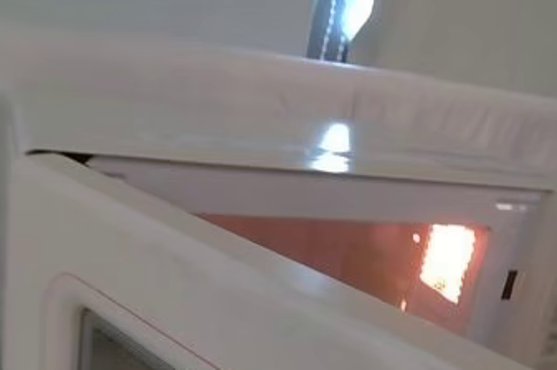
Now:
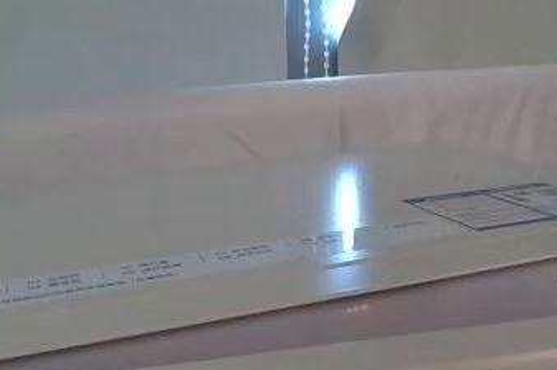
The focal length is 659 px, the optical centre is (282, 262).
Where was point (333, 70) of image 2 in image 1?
[342, 61]
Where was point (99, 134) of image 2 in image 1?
[186, 70]
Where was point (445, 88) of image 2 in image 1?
[432, 91]
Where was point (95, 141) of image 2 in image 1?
[182, 74]
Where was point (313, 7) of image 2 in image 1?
[338, 8]
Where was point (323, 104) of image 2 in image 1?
[344, 83]
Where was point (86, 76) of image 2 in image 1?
[152, 25]
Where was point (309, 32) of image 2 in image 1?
[331, 27]
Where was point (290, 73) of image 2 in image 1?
[308, 57]
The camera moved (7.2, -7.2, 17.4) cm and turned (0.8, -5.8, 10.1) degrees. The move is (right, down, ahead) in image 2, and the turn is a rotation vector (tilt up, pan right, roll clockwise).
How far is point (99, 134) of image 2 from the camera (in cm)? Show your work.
In image 1: (186, 70)
Lens distortion: small
Without the rotation = (186, 70) rotated by (-0.8, 5.8, -10.1) degrees = (223, 96)
Parallax in x = 223 - 99 = 124 px
Pixels from centre = 223 - 282 = -59 px
Depth = (focal length · move right - pixels from centre · move ahead) / parallax = (659 · 7.2 - (-59) · 17.4) / 124 = (4744.8 - (-1026.6)) / 124 = 5771.4 / 124 = 46.5 cm
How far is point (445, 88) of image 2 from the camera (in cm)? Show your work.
In image 1: (432, 91)
Lens distortion: small
Without the rotation = (432, 91) rotated by (-0.8, 5.8, -10.1) degrees = (470, 66)
Parallax in x = 470 - 445 = 25 px
Pixels from centre = 470 - 282 = 188 px
Depth = (focal length · move right - pixels from centre · move ahead) / parallax = (659 · 7.2 - 188 · 17.4) / 25 = (4744.8 - 3271.2) / 25 = 1473.6 / 25 = 58.9 cm
